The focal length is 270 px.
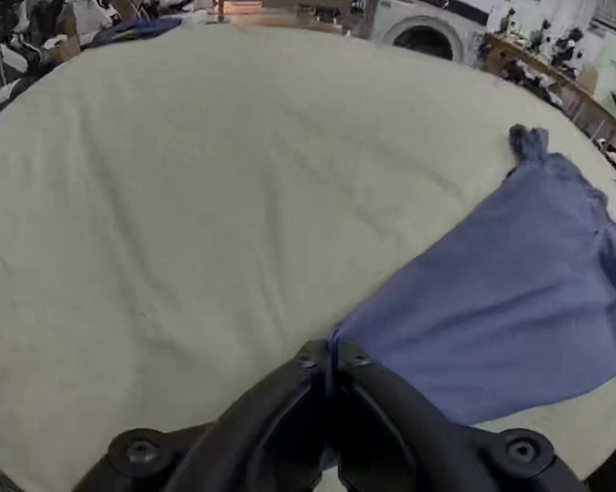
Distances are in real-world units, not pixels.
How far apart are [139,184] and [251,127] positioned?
13.7 centimetres

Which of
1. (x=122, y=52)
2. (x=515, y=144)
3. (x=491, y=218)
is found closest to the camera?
(x=491, y=218)

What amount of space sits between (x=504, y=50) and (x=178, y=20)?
1.56 m

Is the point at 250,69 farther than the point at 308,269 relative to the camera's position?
Yes

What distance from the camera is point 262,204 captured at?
8.54 inches

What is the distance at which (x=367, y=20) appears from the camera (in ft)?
3.26

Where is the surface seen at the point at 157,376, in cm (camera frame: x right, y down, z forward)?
(-9.1, 8.0, 13.4)

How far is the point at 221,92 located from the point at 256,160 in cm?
17.3

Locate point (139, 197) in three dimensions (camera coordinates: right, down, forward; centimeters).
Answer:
(-15.1, -4.0, 20.6)

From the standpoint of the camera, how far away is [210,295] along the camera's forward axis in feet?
0.55

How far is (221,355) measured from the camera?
14.8cm

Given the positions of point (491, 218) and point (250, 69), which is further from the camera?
point (250, 69)

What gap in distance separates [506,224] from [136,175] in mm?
371

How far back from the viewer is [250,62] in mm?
418

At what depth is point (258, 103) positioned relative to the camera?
1.039ft

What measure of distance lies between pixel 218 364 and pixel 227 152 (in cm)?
19.6

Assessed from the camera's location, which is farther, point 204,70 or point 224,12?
point 224,12

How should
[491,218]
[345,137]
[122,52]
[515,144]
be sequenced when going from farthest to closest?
[122,52]
[515,144]
[345,137]
[491,218]

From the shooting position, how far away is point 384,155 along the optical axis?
10.98 inches

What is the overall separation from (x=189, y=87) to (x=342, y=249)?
34.0 cm

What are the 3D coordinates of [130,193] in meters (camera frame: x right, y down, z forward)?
(-0.163, -0.045, 0.207)

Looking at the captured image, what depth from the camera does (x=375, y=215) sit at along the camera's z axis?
0.23m

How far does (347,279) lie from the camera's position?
0.613 ft
